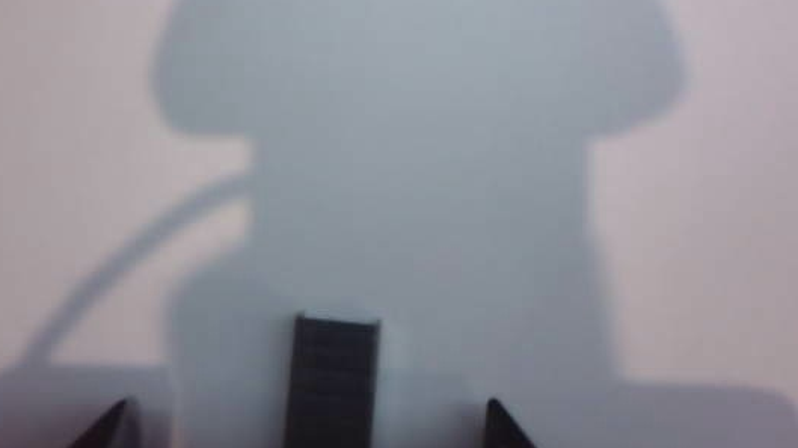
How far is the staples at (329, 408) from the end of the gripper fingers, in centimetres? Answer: 0.4 centimetres
